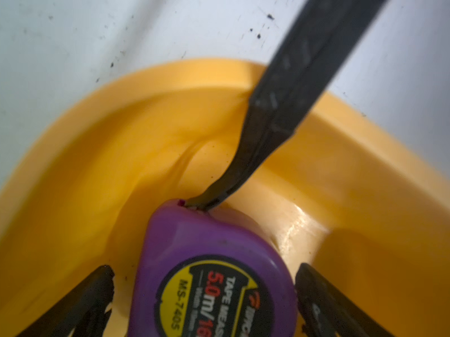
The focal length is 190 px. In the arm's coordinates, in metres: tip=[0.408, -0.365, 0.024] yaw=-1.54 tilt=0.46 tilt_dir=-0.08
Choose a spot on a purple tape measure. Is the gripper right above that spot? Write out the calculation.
Purple tape measure: pixel (209, 262)
Where the gripper would land: (204, 273)
Gap right in the image ≈ 0.001 m
Gap up in the image ≈ 0.018 m
Image right, in the arm's axes = (cos(yaw), sin(yaw)) = (cos(-1.54), sin(-1.54)) = (0.031, -1.000)
Image up, in the arm's axes = (-sin(yaw), cos(yaw)) = (1.000, 0.031)
Move = gap right · image right + gap up · image up = 0.001 · (0.031, -1.000) + 0.018 · (1.000, 0.031) = (0.018, 0.000) m
Goal = tip + move = (0.408, -0.365) + (0.018, 0.000) = (0.426, -0.365) m
Distance to move = √(0.018² + 0.000²) = 0.018 m
Lined up (within 0.02 m)? 0.018 < 0.02, so yes
